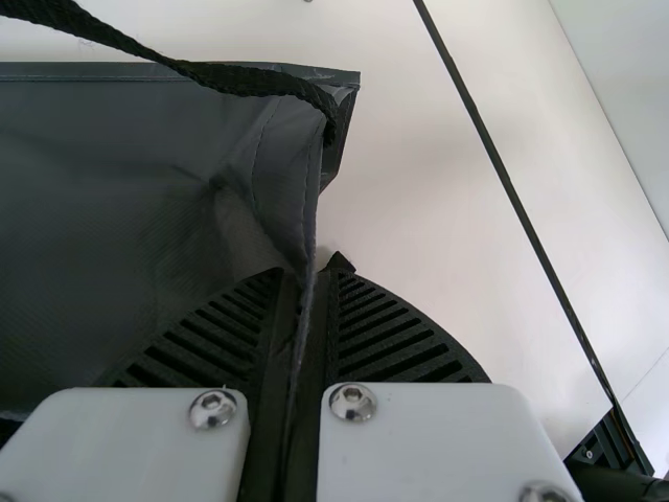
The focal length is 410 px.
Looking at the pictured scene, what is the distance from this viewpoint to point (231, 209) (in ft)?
0.936

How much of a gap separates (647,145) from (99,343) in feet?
2.522

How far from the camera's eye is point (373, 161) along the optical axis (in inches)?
16.67

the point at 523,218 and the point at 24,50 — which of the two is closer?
the point at 24,50

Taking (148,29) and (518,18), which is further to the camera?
(518,18)

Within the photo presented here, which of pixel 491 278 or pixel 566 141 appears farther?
pixel 566 141

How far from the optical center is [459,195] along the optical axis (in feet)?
1.530

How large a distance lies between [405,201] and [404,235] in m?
0.038

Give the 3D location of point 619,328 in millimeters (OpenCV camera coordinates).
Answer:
(380, 113, 538)

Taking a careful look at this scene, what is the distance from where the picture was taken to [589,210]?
22.57 inches

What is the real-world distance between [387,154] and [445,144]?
88mm

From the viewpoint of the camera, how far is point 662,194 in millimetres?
638

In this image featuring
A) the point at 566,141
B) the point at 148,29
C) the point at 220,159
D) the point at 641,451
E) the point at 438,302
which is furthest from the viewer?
the point at 566,141

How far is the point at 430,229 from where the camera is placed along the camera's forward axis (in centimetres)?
43.5

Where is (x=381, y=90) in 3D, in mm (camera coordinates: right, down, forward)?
(52, -171, 452)

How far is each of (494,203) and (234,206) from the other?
0.334 meters

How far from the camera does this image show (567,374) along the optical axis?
473 mm

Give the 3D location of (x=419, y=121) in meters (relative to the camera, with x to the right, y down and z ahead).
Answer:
(0.098, -0.140, 0.467)

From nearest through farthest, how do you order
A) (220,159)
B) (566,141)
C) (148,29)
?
1. (220,159)
2. (148,29)
3. (566,141)

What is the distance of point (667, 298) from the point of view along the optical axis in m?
0.607

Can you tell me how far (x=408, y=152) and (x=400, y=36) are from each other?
6.10 inches

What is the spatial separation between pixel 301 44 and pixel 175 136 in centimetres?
20.6

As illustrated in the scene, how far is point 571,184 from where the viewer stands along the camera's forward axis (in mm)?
570
